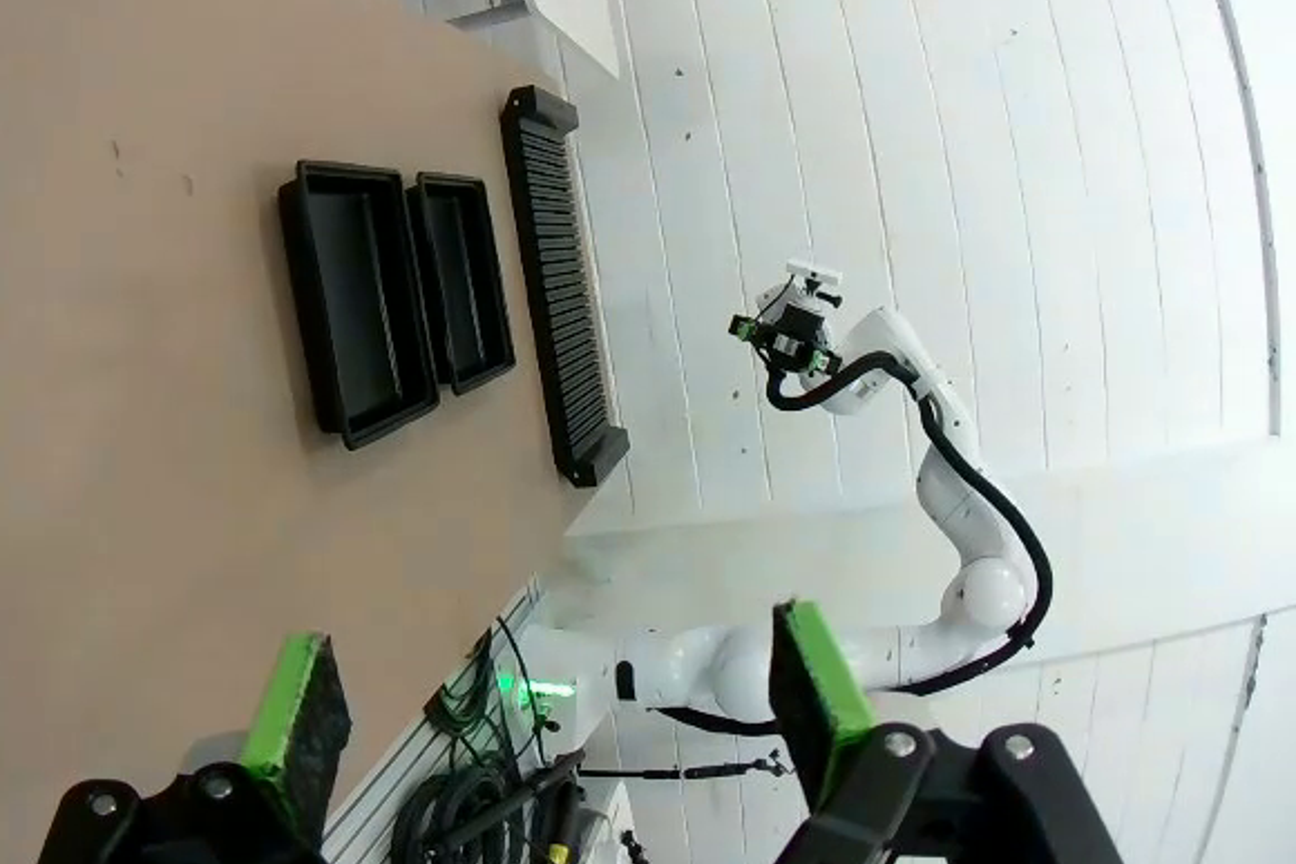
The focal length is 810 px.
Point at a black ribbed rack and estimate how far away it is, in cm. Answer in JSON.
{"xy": [588, 443], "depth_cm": 101.5}
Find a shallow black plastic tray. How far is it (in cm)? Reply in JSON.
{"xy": [345, 213], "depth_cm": 57.2}
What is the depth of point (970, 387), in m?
1.945
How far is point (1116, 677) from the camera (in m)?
1.899
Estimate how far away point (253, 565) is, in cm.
44.0
